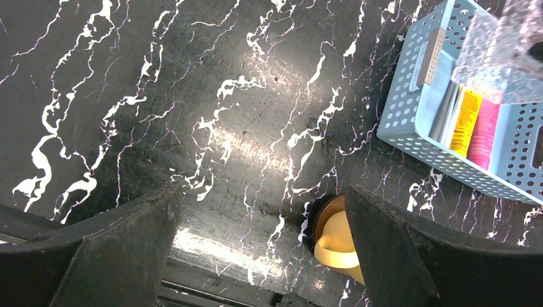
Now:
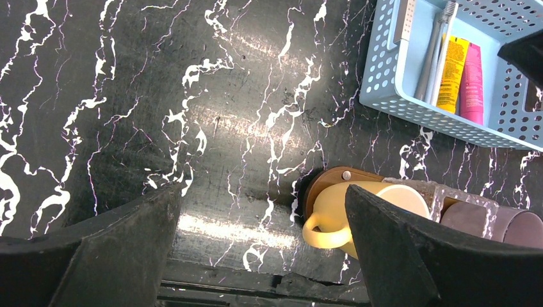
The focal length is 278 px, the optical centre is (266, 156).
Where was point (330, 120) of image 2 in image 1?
[347, 149]
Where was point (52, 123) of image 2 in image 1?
[93, 113]
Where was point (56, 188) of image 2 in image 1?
[85, 174]
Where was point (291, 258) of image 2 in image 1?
[293, 278]
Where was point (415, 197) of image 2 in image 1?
hidden
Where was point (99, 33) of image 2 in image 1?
[151, 39]
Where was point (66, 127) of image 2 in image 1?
[106, 119]
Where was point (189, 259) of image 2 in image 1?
[196, 263]
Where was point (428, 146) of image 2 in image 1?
[436, 187]
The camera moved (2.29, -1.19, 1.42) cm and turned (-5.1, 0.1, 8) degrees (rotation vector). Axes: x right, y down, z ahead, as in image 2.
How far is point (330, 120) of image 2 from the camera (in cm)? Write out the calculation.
Same point in image 1: (347, 149)
Lens distortion: small
With the camera's turn undone = (347, 149) rotated by (5.1, -0.1, -8) degrees = (344, 113)
Parallax in x = 344 - 330 = 14 px
Pixels from centre = 344 - 266 = 78 px
Depth = (focal length × move right - pixels from centre × move ahead) / parallax = (278 × 2.29 - 78 × 1.42) / 14 = (636.62 - 110.76) / 14 = 525.86 / 14 = 37.6 cm
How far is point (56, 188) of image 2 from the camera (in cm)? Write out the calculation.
Same point in image 1: (85, 174)
Lens distortion: small
With the camera's turn undone = (85, 174) rotated by (5.1, -0.1, -8) degrees = (88, 174)
Parallax in x = 88 - 56 = 32 px
Pixels from centre = 88 - 266 = -178 px
Depth = (focal length × move right - pixels from centre × move ahead) / parallax = (278 × 2.29 - (-178) × 1.42) / 32 = (636.62 - (-252.76)) / 32 = 889.38 / 32 = 27.8 cm
